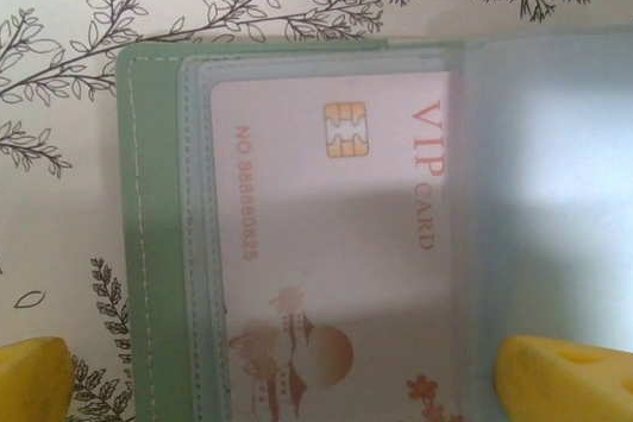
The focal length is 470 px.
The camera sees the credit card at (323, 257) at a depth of 3.7in.
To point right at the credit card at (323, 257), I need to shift 0.2in to the right and 0.7in up.
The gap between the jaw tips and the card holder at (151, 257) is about 1.4in.
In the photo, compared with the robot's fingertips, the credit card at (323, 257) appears higher.
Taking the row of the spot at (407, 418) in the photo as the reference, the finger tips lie above it.
